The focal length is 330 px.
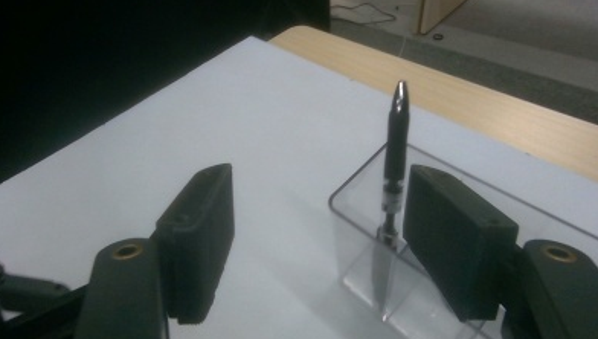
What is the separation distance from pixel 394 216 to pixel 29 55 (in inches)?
31.68

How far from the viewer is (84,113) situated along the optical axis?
0.796 metres

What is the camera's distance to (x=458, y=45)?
1604 mm

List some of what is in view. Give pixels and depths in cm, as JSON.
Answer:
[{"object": "pen", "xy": [397, 148], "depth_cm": 18.2}, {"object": "holder", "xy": [351, 234], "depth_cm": 17.2}]

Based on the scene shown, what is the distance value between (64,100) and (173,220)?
0.868 meters

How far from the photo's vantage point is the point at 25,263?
0.290 m

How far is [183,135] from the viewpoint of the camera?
377 millimetres

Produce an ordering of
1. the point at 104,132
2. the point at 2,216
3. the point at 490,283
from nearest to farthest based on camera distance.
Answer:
the point at 490,283
the point at 2,216
the point at 104,132

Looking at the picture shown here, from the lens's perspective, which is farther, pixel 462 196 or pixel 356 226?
pixel 356 226

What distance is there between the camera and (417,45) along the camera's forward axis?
5.410 ft

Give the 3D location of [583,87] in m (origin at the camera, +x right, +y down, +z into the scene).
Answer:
(1.114, -0.321, 1.320)

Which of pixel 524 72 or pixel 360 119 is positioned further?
pixel 524 72

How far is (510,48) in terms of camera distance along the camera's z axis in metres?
1.543

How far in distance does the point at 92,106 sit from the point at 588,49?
192.7 cm

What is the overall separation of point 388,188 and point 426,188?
10.3cm

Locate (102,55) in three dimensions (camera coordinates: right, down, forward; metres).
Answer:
(-0.484, -0.281, 0.796)

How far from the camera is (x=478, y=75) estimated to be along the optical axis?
1448 millimetres

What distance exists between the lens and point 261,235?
28.1 centimetres
